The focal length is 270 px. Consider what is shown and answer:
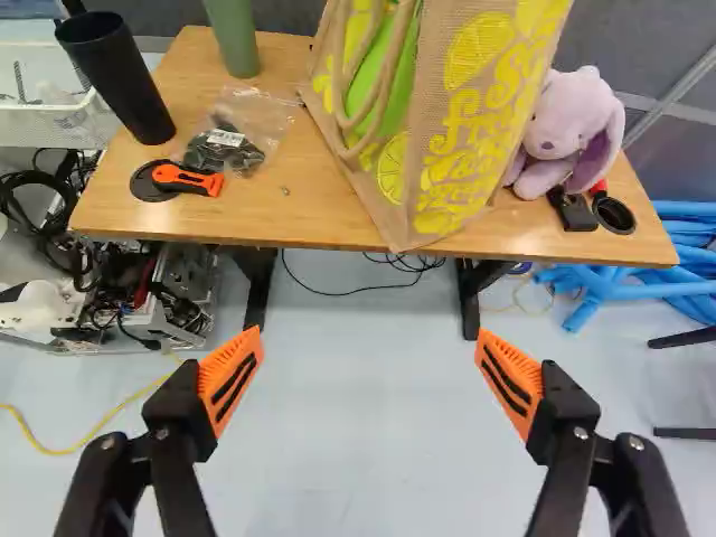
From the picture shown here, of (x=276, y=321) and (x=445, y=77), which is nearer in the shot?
(x=445, y=77)

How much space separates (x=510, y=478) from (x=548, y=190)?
956 mm

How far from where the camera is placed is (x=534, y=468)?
0.93 metres

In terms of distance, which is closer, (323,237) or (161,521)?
(161,521)

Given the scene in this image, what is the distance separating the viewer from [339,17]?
0.41 meters

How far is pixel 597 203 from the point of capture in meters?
0.52

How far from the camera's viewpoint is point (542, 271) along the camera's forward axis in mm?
1244

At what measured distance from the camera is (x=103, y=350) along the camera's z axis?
921 mm

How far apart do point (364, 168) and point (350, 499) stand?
0.97 m

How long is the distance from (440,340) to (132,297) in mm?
1013

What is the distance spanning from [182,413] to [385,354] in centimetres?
98.0

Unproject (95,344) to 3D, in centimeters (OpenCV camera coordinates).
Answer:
(-90.9, 21.8, 86.7)

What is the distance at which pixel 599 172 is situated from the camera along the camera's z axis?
0.43 metres

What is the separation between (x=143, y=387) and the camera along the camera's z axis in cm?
90.6

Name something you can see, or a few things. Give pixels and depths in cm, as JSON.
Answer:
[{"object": "black cup", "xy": [118, 77], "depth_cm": 35.9}, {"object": "plush toy", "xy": [568, 128], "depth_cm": 39.0}, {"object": "orange cutter", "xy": [188, 178], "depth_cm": 42.6}, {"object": "tan bag", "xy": [474, 135], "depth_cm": 28.4}, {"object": "table", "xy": [293, 207], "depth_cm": 44.1}, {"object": "plastic packet", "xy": [241, 140], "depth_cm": 44.9}]

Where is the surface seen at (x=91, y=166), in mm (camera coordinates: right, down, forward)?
(-727, -295, 677)

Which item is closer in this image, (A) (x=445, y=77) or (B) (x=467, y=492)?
(A) (x=445, y=77)

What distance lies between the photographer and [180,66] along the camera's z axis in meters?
0.56
